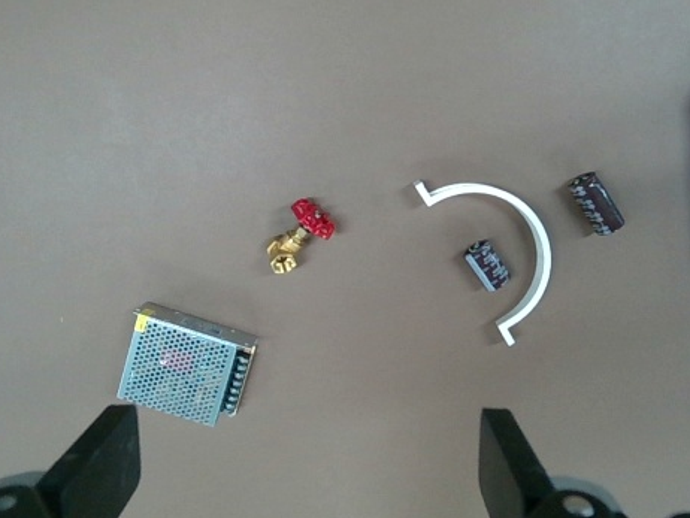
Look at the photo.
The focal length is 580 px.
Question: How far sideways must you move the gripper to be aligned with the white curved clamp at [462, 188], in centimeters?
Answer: 12.7 to the right

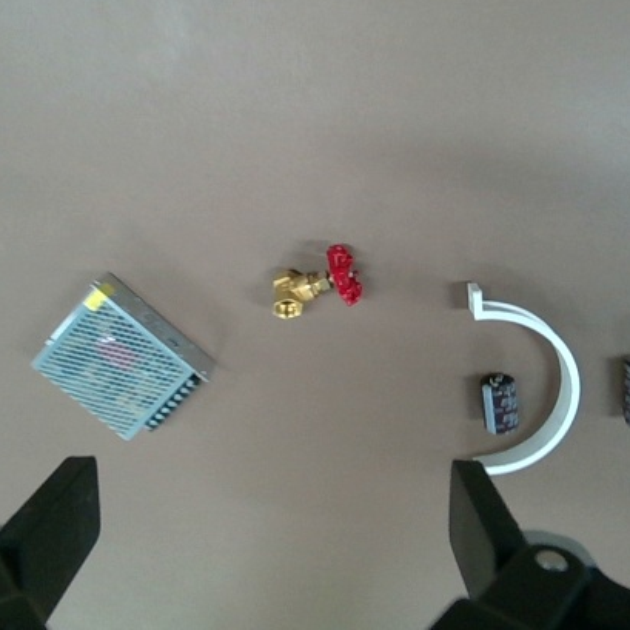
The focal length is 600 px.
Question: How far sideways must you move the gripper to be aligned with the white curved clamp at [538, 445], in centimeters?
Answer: 21.7 to the right

